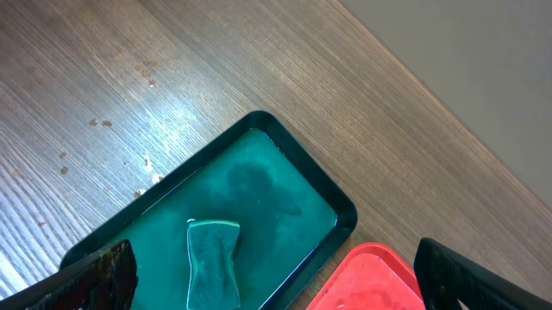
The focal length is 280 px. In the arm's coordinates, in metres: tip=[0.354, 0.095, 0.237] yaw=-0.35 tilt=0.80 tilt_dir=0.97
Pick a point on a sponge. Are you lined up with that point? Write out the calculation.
Sponge: at (213, 294)
Going straight down, the gripper lands at: (225, 249)
Offset right in the image ~ -0.008 m
Offset up in the image ~ -0.047 m
Image right, in the arm's axes = (cos(yaw), sin(yaw)) = (cos(-0.35), sin(-0.35)) = (0.939, -0.343)
Image up, in the arm's axes = (-sin(yaw), cos(yaw)) = (0.343, 0.939)
Move = offset right * image right + offset up * image up = -0.008 * (0.939, -0.343) + (-0.047) * (0.343, 0.939) = (-0.024, -0.041) m
Target = tip + move = (0.354, 0.095) + (-0.024, -0.041) = (0.330, 0.054) m
Length of the move = sqrt((-0.024)**2 + (-0.041)**2) = 0.048 m
Lined up (within 0.02 m)? 0.048 >= 0.02, so no
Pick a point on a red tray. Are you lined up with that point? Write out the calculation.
Red tray: at (373, 283)
Going straight down, the gripper lands at: (225, 249)
Offset right in the image ~ 0.189 m
Offset up in the image ~ -0.042 m
Image right, in the arm's axes = (cos(yaw), sin(yaw)) = (cos(-0.35), sin(-0.35)) = (0.939, -0.343)
Image up, in the arm's axes = (-sin(yaw), cos(yaw)) = (0.343, 0.939)
Move = offset right * image right + offset up * image up = 0.189 * (0.939, -0.343) + (-0.042) * (0.343, 0.939) = (0.163, -0.104) m
Target = tip + move = (0.354, 0.095) + (0.163, -0.104) = (0.517, -0.009) m
Length of the move = sqrt(0.163**2 + (-0.104)**2) = 0.193 m
Lined up (within 0.02 m)? 0.193 >= 0.02, so no
